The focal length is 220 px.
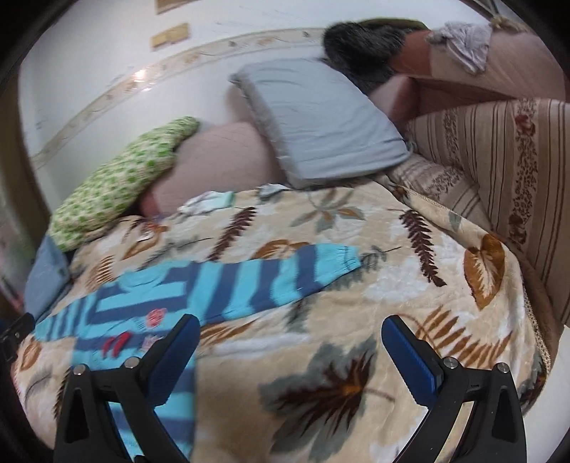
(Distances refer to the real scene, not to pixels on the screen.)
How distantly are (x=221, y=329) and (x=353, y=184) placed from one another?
1.516 feet

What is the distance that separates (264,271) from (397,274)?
0.728 feet

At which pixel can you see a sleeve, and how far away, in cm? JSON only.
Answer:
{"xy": [303, 270], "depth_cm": 35.2}

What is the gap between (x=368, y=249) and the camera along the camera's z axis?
0.38m

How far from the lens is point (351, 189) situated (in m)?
0.52

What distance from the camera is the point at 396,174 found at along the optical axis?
522 millimetres

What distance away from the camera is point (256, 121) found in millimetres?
586

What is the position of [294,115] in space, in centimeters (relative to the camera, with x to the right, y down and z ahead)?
(1.5, -35.4, 49.6)

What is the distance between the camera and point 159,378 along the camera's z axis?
6.3cm

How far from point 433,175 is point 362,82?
467 millimetres

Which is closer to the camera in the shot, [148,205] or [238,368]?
[238,368]

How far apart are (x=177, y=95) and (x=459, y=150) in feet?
3.32

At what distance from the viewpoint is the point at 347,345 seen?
25.0cm

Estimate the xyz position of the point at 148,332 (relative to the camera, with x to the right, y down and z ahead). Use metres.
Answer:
(-0.231, 0.133, 0.286)

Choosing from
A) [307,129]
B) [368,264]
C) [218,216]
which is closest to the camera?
[368,264]

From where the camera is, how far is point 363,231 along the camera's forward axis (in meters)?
0.42

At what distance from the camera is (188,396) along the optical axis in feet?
0.66

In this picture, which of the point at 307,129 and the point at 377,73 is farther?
the point at 377,73
